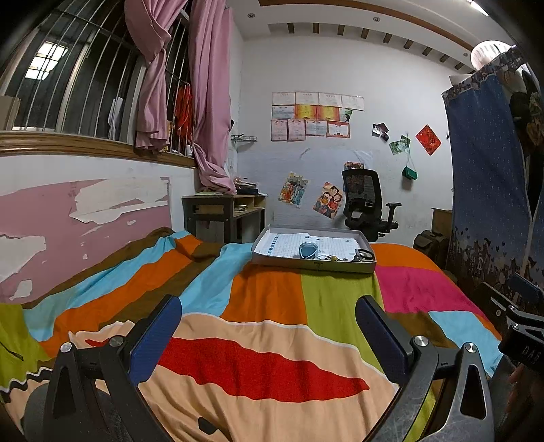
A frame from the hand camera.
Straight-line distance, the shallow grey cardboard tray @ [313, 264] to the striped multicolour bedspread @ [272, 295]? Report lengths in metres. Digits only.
0.14
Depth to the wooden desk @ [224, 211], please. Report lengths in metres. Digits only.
1.36
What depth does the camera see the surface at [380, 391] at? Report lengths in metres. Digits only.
0.22
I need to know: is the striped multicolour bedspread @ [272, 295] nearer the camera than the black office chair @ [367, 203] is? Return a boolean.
true
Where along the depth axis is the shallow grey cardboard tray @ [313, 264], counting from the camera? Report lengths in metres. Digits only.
0.53
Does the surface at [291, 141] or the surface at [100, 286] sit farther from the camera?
surface at [291, 141]
